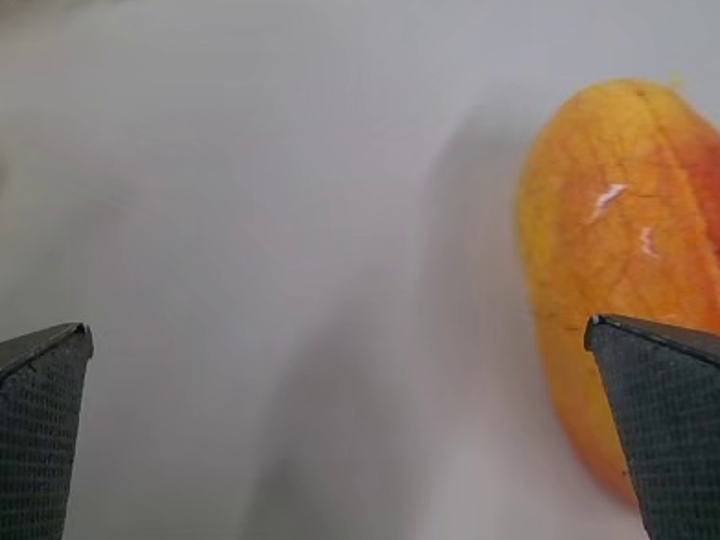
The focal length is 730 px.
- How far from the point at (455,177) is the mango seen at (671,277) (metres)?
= 0.084
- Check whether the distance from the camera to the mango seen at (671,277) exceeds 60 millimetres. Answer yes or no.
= yes
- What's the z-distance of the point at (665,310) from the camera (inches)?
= 5.2
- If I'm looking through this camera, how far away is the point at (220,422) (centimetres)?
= 14.7
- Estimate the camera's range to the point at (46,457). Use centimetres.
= 7.8
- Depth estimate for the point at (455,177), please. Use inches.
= 8.2
